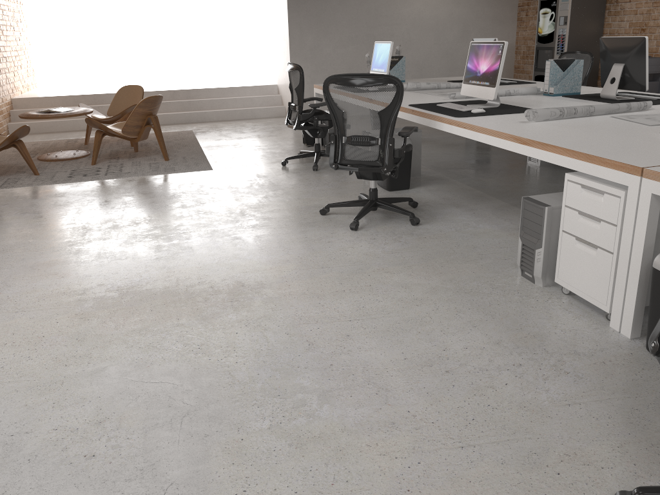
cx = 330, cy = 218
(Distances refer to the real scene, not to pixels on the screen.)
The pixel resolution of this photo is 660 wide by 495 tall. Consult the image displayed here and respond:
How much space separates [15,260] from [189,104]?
659 cm

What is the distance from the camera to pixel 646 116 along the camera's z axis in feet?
12.1

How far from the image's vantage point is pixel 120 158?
683cm

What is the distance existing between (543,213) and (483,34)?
8.13 metres

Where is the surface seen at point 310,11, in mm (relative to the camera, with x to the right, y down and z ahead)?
(-318, -3346, 9244)

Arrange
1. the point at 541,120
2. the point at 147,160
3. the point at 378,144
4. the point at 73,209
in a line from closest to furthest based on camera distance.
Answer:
the point at 541,120, the point at 378,144, the point at 73,209, the point at 147,160

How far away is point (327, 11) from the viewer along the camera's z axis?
9.33 meters

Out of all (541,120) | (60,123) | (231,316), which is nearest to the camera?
(231,316)

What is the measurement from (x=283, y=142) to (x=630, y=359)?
18.8 feet

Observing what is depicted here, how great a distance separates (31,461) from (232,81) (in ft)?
34.1

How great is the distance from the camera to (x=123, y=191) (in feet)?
17.5

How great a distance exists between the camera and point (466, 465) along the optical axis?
72.3 inches

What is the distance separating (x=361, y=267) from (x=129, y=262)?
4.83ft

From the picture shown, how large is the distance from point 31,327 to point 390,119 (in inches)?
98.8

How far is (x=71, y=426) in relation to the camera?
6.82ft

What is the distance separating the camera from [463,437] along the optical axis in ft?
6.44

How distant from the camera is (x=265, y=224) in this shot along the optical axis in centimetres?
427

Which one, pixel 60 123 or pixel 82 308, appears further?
pixel 60 123

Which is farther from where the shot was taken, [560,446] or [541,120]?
[541,120]

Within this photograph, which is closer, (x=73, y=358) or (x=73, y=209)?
(x=73, y=358)

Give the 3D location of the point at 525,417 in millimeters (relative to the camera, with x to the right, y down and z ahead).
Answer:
(703, 717, 2052)

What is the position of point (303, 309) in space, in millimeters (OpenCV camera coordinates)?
(-137, 466, 2919)

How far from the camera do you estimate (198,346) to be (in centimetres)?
260
